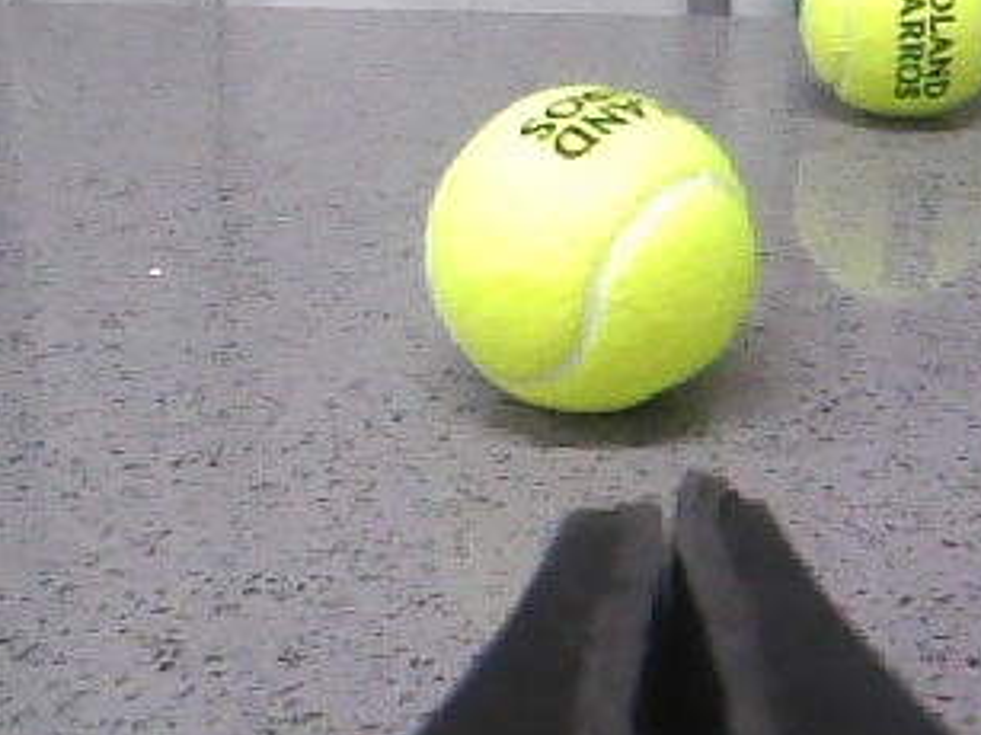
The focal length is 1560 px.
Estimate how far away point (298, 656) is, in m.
0.255
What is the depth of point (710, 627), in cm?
9.8
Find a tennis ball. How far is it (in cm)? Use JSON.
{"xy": [586, 225], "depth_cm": 29.5}
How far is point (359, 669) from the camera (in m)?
0.252
